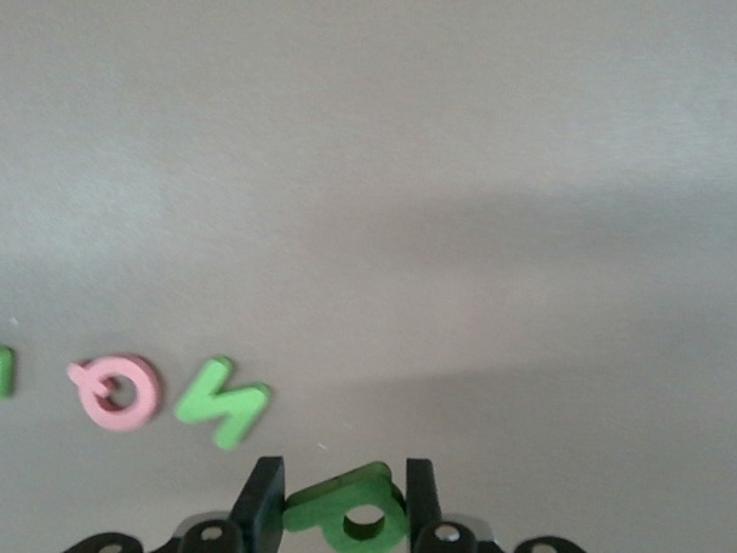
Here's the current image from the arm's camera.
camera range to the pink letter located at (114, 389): 9.6 in
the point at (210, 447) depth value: 9.8 in
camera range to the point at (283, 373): 9.7 in
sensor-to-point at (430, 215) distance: 9.4 in
